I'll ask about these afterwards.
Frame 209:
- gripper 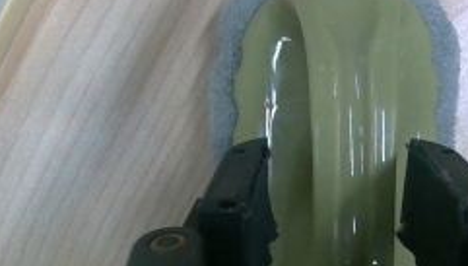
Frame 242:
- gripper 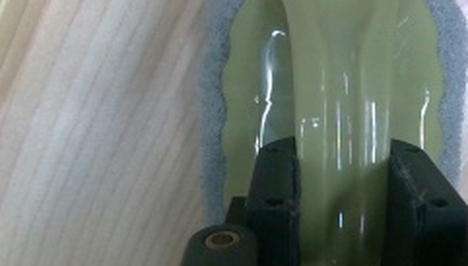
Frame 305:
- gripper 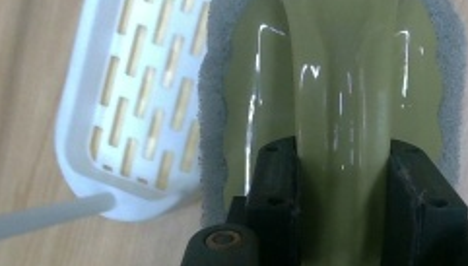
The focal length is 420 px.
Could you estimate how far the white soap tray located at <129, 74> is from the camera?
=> ~7.6 inches.
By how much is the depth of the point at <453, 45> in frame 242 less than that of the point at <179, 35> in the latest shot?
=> 2.4 inches.
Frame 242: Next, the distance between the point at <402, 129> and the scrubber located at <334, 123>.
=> ~0.9 inches.
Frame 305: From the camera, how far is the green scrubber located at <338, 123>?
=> ~3.5 inches.
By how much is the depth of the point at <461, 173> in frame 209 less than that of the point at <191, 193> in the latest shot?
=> 3.8 inches.
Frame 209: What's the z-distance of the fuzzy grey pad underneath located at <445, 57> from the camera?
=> ~4.5 inches.
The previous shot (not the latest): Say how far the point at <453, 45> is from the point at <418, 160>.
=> ~2.2 inches.
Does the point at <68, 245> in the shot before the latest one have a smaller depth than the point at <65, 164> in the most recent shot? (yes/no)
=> Yes.
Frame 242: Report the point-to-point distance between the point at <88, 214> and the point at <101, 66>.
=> ~2.1 inches.
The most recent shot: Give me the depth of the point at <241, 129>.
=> ~4.4 inches.
